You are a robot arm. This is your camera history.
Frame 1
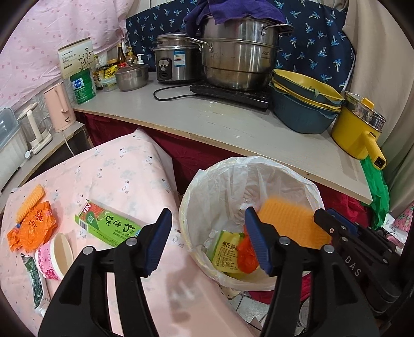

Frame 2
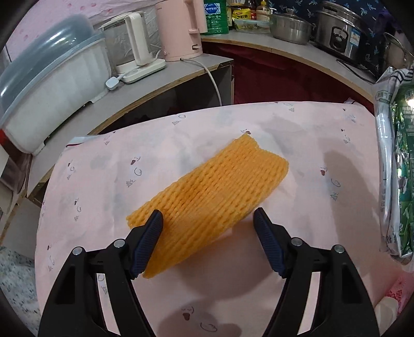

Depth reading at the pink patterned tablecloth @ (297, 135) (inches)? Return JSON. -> {"answer_in": 6.5}
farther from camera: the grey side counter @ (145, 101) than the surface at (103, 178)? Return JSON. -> {"answer": true}
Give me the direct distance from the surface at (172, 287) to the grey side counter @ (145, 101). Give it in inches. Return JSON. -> {"answer_in": 13.8}
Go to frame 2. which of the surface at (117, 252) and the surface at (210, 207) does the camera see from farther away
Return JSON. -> {"answer": "surface at (210, 207)"}
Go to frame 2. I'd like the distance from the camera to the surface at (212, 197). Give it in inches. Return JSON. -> {"answer_in": 4.7}
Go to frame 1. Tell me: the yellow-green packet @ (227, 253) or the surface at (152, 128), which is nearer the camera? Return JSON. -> {"answer": "yellow-green packet @ (227, 253)"}
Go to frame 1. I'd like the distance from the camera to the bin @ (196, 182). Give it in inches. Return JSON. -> {"answer_in": 11.1}
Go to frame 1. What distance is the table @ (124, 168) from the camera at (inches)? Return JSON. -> {"answer_in": 12.7}
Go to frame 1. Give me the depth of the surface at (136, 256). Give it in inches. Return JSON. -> {"answer_in": 2.6}
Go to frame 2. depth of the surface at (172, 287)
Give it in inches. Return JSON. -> {"answer_in": 3.7}
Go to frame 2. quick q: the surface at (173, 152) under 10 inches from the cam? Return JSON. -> {"answer": true}
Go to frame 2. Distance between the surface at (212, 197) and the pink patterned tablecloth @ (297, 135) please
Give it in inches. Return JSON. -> {"answer_in": 5.1}
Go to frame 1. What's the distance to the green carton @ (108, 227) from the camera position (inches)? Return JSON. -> {"answer_in": 7.9}
